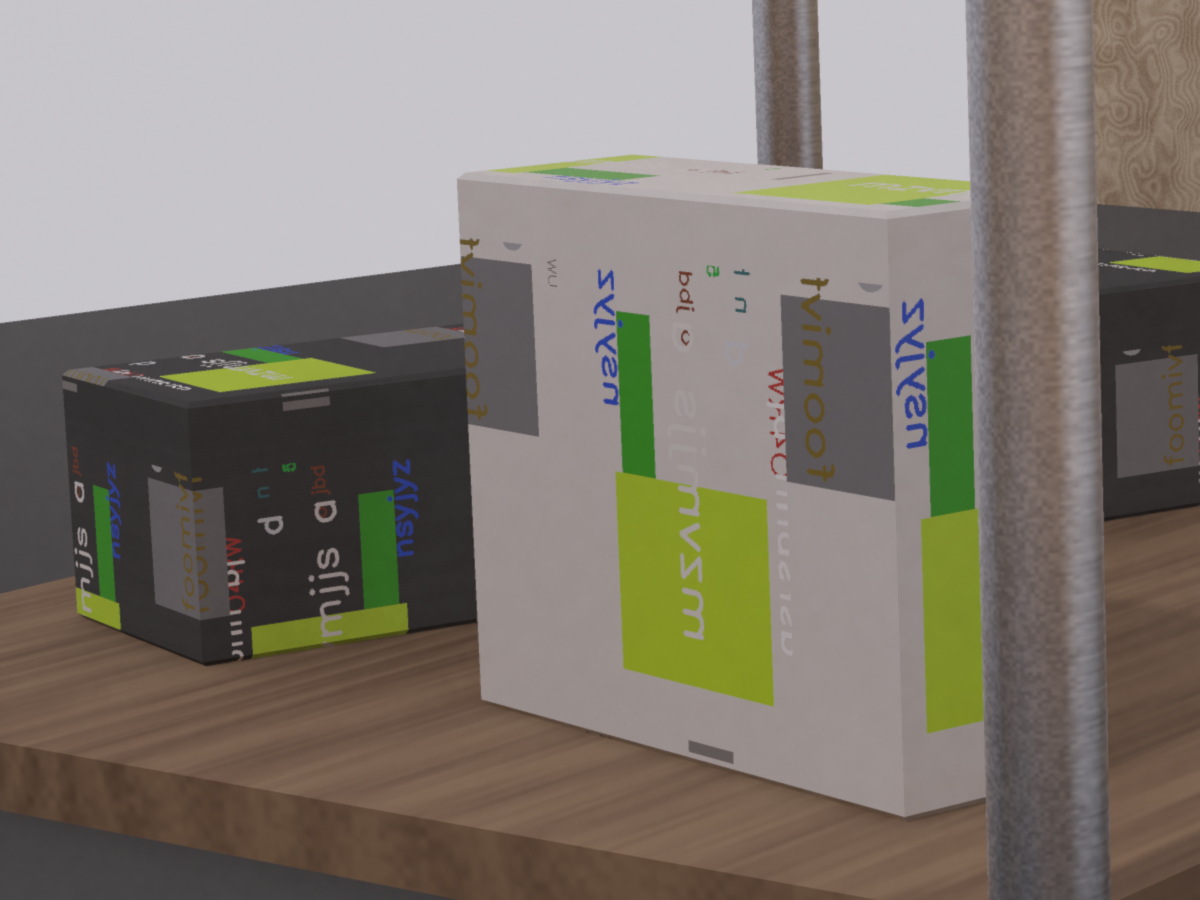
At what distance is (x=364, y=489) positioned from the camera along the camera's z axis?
554mm

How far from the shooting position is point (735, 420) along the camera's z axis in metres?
0.463

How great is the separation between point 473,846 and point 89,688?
0.323 ft

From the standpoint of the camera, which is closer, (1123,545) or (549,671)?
(549,671)

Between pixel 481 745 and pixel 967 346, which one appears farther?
pixel 481 745

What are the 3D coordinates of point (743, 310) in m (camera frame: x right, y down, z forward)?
(0.017, -0.016, 0.459)

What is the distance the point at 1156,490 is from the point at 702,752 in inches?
6.78

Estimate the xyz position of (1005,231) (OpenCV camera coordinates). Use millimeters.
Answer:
(40, -22, 386)

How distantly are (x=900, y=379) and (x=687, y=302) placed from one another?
0.038m

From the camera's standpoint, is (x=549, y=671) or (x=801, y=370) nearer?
(x=801, y=370)

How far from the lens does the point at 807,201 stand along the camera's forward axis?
0.451 meters

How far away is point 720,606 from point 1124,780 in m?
0.052

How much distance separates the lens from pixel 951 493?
0.446 metres

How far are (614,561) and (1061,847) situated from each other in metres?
0.105

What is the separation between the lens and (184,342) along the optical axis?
0.951 m

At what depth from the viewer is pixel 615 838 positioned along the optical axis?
0.447 meters

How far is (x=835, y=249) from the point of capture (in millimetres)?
444

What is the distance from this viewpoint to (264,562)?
54.7 centimetres

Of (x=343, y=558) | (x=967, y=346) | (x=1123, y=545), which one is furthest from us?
(x=1123, y=545)

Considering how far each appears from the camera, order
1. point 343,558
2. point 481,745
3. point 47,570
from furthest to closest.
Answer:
point 47,570 → point 343,558 → point 481,745

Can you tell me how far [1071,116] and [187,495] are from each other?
19.3 centimetres

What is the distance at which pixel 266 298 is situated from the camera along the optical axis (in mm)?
1031

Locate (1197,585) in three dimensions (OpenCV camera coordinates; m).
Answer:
(0.088, 0.020, 0.572)
